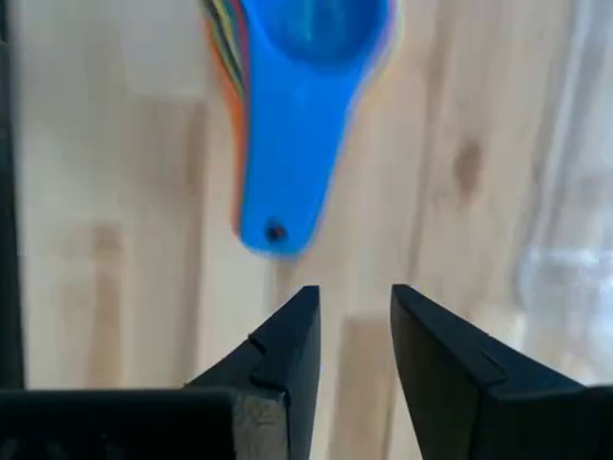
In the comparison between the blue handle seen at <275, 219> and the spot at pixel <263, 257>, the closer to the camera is the blue handle seen at <275, 219>.
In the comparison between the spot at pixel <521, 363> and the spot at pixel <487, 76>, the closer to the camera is the spot at pixel <521, 363>.
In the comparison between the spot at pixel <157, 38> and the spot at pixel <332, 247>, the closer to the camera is the spot at pixel <157, 38>.
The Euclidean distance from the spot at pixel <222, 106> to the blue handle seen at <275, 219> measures 8.5 centimeters.
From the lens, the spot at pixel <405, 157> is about 24.6 centimeters away.
